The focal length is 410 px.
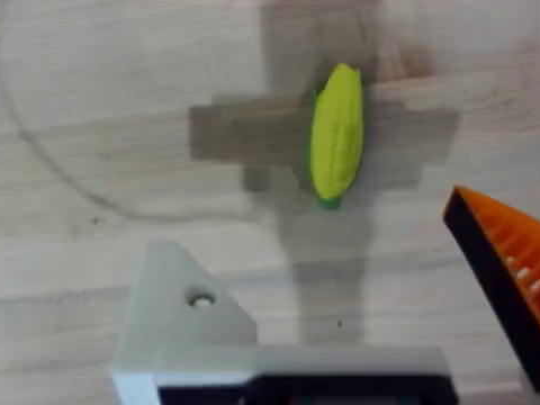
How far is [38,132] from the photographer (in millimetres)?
275

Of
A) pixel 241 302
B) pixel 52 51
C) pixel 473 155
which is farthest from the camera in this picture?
pixel 241 302

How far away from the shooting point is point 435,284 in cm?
33.5

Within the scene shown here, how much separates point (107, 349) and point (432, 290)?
27.5cm

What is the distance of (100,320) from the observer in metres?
0.331

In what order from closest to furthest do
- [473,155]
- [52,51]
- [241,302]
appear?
[52,51]
[473,155]
[241,302]

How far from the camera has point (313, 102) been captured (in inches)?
10.92

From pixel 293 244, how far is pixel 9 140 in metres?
0.215

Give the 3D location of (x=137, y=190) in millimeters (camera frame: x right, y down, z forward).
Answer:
(-96, -9, 293)

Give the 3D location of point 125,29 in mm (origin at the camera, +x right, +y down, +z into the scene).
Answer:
(-91, -109, 256)

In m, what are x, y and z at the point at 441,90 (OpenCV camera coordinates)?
(0.114, -0.075, 0.279)

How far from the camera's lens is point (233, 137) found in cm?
28.3

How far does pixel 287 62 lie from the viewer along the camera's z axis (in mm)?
268

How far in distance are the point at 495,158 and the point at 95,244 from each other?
30.0cm

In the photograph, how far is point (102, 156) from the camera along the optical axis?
28.3 centimetres

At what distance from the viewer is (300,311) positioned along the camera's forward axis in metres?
0.339

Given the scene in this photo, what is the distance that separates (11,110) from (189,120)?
0.119 meters

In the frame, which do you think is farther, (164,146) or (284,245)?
(284,245)

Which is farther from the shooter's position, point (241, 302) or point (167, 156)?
point (241, 302)

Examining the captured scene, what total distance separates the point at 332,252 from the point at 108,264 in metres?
0.174

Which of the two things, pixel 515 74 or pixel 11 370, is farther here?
pixel 11 370

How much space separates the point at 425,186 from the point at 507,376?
20.9cm

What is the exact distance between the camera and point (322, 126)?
0.250 m
